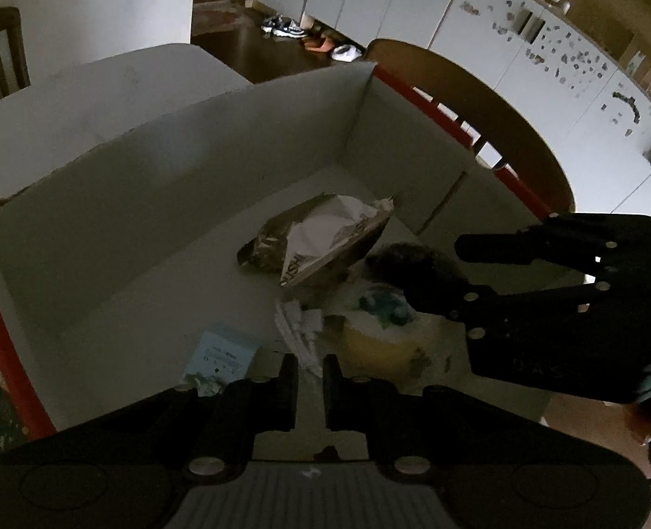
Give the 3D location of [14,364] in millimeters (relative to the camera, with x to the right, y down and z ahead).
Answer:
(-104, 32, 79)

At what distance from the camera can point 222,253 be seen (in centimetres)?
23.9

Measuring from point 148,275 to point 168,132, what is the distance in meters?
0.104

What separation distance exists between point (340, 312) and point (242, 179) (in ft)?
0.362

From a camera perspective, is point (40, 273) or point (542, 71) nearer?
point (40, 273)

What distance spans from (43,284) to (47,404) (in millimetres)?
87

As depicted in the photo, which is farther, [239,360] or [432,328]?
[432,328]

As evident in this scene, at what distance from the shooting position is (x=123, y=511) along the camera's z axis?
0.128 ft

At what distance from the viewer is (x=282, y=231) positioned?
21.4cm

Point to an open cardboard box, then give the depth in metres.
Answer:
[136,187], 0.158 metres

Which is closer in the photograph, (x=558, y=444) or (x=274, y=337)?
(x=558, y=444)

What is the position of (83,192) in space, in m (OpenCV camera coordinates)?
(-0.110, -0.035, 0.131)

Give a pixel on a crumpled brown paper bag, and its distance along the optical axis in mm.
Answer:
(314, 243), 199 mm

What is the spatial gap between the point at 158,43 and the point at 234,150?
1092mm

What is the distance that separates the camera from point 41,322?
152 mm

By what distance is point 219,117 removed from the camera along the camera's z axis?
17.1 cm

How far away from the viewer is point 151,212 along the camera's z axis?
0.592 feet

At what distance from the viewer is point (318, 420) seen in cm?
19.7

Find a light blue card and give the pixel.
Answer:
(225, 353)

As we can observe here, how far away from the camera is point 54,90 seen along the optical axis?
0.286m
